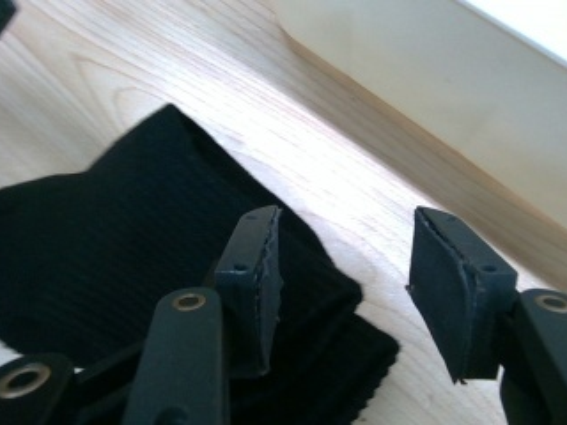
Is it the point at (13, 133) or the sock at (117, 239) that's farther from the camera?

the point at (13, 133)

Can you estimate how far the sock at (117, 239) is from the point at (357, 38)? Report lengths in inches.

about 4.3 inches

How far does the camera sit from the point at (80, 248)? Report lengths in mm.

about 137 millimetres

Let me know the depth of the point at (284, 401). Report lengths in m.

about 0.126 metres

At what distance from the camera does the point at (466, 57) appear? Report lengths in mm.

about 103 millimetres

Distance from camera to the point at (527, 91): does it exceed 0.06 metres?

yep

